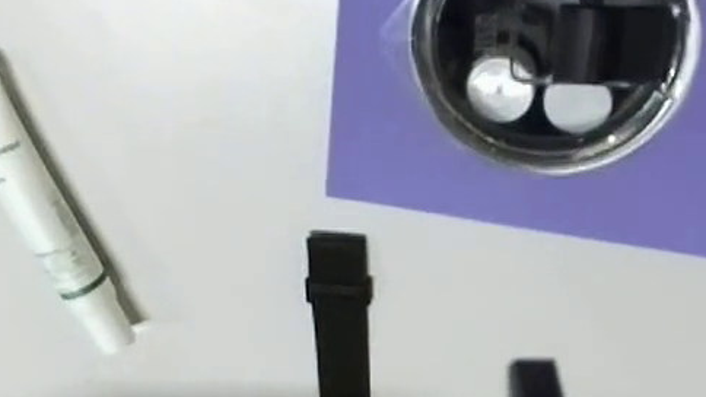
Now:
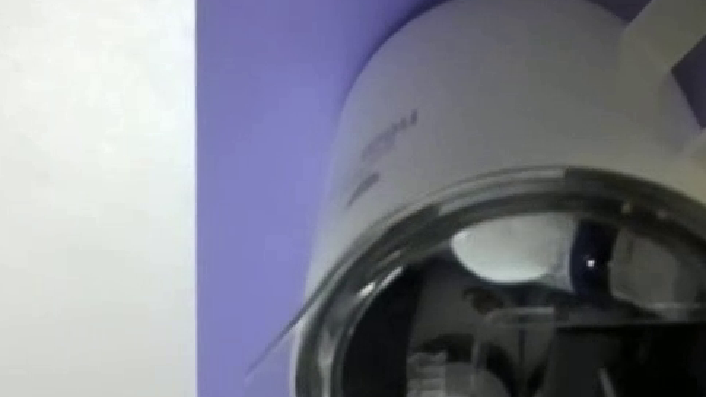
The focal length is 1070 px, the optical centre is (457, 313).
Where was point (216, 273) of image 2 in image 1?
[350, 18]
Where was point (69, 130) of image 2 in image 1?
out of view
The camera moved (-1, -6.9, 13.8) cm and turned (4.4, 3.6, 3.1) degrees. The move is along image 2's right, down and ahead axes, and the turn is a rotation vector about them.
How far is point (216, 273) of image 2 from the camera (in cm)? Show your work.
In image 1: (350, 18)
Lens distortion: small
Corrected for the turn = (350, 18) rotated by (-4.4, -3.6, -3.1) degrees = (271, 111)
Shift in y = 111 - 273 = -162 px
Pixels from centre = 111 - 313 = -202 px
Depth = (focal length * move down - pixels from centre * move ahead) / shift = (1070 * (-6.9) - (-202) * 13.8) / (-162) = (-7383 - (-2787.6)) / (-162) = -4595.4 / (-162) = 28.4 cm
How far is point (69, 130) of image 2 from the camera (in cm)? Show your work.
In image 1: out of view, so can't triangulate
Estimated depth ≈ 25.8 cm
